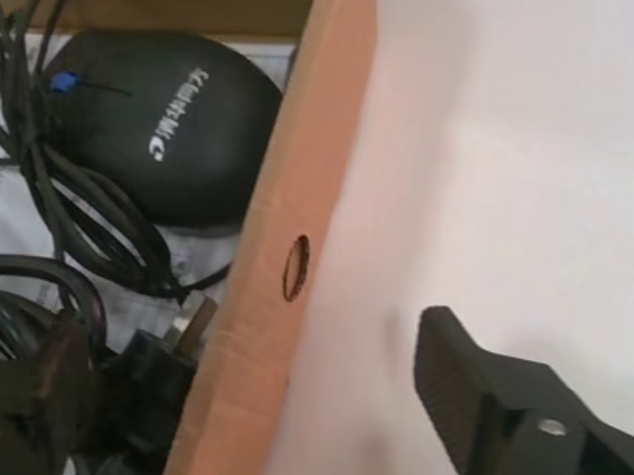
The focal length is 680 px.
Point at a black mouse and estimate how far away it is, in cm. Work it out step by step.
Location: (165, 104)
Opposite edges: (128, 193), (179, 33)
Apparent span = √((179 - 128)² + (193 - 33)²) = 168 px
Actual span ≈ 5.3 cm
Distance from the camera = focal length · actual span / apparent span = 680 · 5.3 / 168 = 21.5 cm
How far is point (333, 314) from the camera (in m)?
0.20
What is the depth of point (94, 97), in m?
0.21
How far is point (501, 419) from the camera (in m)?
0.12
